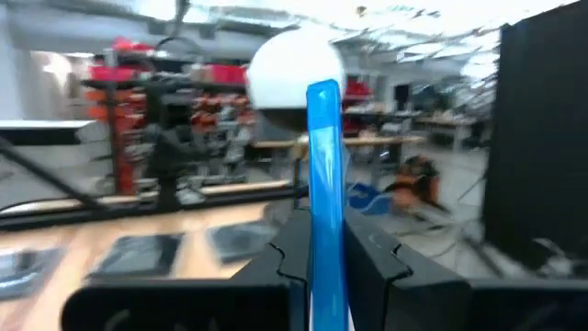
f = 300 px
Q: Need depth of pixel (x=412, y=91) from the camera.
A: about 15.8 ft
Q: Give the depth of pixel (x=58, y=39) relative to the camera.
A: about 12.2 ft
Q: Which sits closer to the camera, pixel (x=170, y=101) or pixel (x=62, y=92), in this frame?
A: pixel (x=170, y=101)
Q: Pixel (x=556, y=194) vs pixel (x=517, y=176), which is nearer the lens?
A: pixel (x=556, y=194)
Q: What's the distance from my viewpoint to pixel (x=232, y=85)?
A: about 7.4 ft
